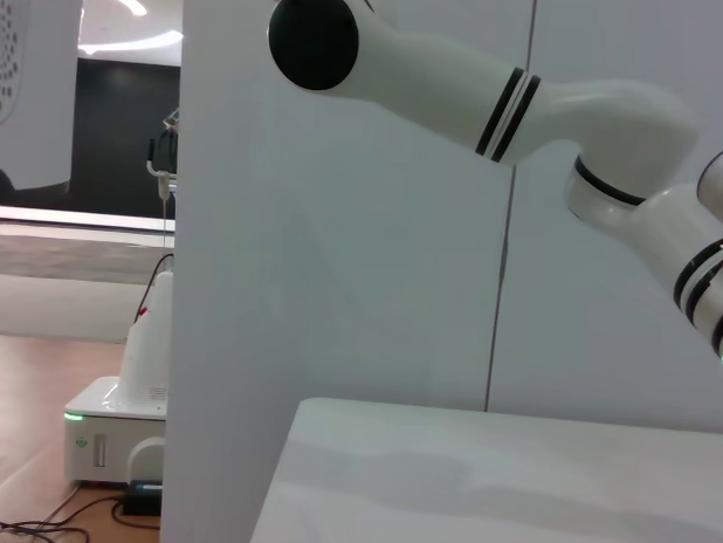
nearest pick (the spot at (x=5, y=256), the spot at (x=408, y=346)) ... the spot at (x=408, y=346)
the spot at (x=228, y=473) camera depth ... 891 millimetres
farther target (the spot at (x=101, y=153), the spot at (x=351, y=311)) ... the spot at (x=101, y=153)
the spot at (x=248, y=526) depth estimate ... 905 millimetres
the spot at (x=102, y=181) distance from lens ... 6373 millimetres
